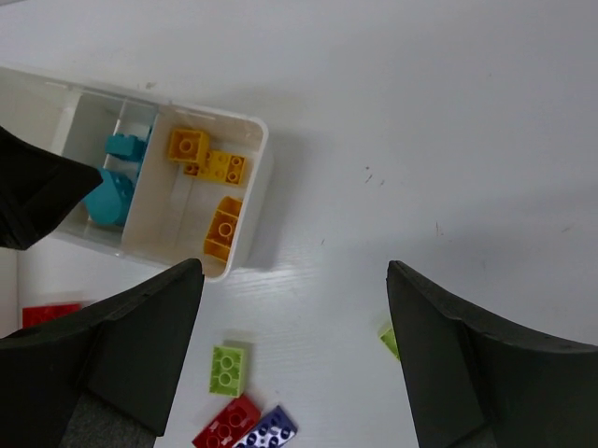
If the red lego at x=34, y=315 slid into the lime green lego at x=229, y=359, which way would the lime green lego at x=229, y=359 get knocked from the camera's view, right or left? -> Right.
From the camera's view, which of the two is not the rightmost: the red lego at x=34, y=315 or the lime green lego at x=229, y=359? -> The red lego.
